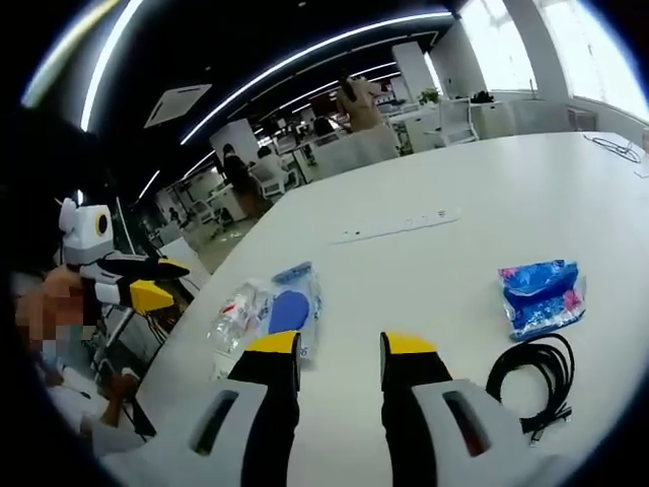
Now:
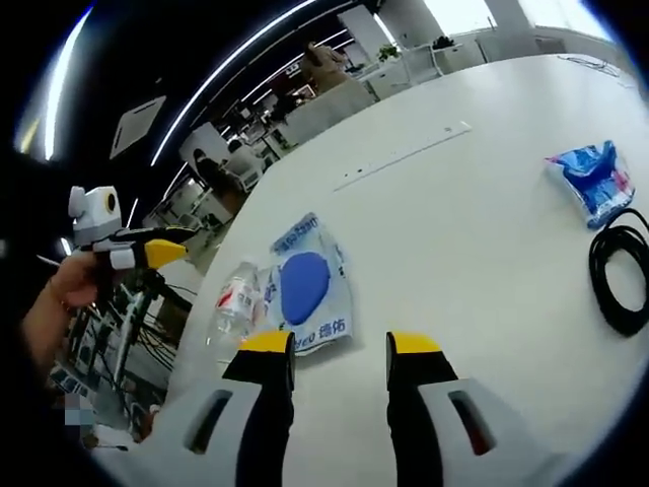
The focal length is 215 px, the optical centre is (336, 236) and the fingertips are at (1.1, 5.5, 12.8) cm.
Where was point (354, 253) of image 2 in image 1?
[331, 304]
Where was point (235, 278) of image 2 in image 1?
[239, 295]
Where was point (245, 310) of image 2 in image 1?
[241, 321]
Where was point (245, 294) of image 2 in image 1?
[244, 309]
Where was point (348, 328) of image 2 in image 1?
[308, 355]
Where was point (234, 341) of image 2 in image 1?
[228, 340]
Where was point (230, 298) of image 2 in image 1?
[232, 309]
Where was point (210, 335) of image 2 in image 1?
[210, 331]
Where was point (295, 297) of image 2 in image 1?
[280, 322]
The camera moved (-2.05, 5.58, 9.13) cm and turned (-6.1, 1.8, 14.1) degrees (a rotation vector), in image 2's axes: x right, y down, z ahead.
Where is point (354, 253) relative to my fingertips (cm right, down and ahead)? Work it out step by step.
Match in image 1: (331, 304)
Lens distortion: too large to triangulate
Depth ≈ 26.6 cm
Right of the camera = (x - centre x) · depth / focal length = (354 - 336) · 26.6 / 215 = 2.2 cm
Down from the camera = (y - centre y) · depth / focal length = (253 - 236) · 26.6 / 215 = 2.1 cm
From the fingertips = (right, down, depth) - fingertips = (2.2, 2.1, 26.6) - (1.1, 5.5, 12.8) = (1.1, -3.4, 13.8) cm
Between the fingers? no
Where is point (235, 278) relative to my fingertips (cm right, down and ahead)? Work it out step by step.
Match in image 1: (239, 295)
Lens distortion: too large to triangulate
Depth ≈ 29.5 cm
Right of the camera ≈ -15.2 cm
Down from the camera ≈ 6.4 cm
From the fingertips = (right, down, depth) - fingertips = (-15.2, 6.4, 29.5) - (1.1, 5.5, 12.8) = (-16.3, 0.9, 16.7) cm
Between the fingers? no
